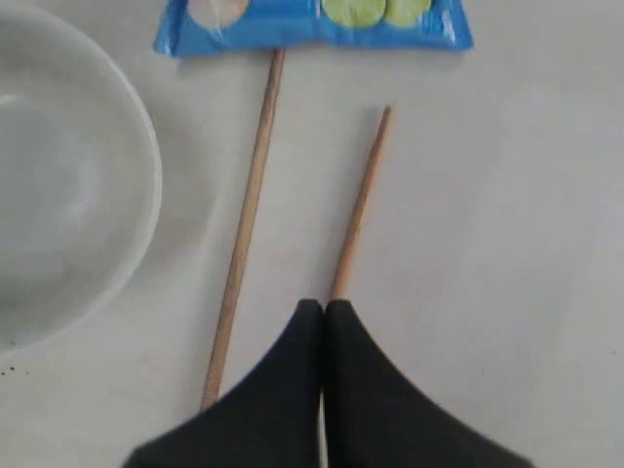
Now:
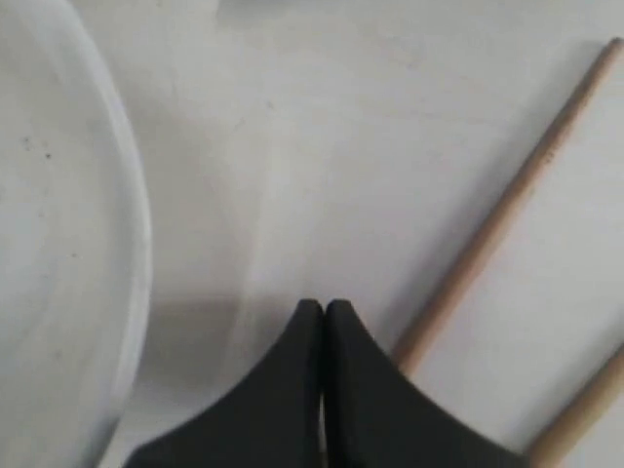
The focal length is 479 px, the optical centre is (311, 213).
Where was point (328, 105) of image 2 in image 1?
[229, 123]
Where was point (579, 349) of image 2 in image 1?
[364, 278]
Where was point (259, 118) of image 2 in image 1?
[189, 126]
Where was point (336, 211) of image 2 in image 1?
[229, 183]
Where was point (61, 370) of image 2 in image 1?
[65, 252]
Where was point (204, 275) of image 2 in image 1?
[149, 211]
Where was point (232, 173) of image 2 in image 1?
[170, 155]
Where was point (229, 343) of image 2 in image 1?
[160, 251]
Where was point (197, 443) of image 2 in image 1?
on the gripper
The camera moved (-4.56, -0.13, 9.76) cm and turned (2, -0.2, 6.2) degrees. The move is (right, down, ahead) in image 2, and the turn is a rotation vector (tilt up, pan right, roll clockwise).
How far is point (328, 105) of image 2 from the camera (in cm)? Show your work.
Match in image 1: (229, 123)
Lens distortion: small
With the camera's turn undone = (229, 123) rotated by (-2, 0.2, -6.2) degrees = (223, 149)
Shift in x = 223 - 328 = -105 px
Pixels from centre = 223 - 311 = -88 px
Depth = (focal length * move right - pixels from centre * move ahead) / shift = (479 * (-4.56) - (-88) * 9.76) / (-105) = (-2184.24 - (-858.88)) / (-105) = -1325.36 / (-105) = 12.6 cm
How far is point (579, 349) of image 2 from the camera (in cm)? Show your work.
Match in image 1: (364, 278)
Lens distortion: small
With the camera's turn undone = (364, 278) rotated by (-2, 0.2, -6.2) degrees = (374, 289)
Shift in x = 374 - 579 = -205 px
Pixels from centre = 374 - 311 = 63 px
Depth = (focal length * move right - pixels from centre * move ahead) / shift = (479 * (-4.56) - 63 * 9.76) / (-205) = (-2184.24 - 614.88) / (-205) = -2799.12 / (-205) = 13.7 cm
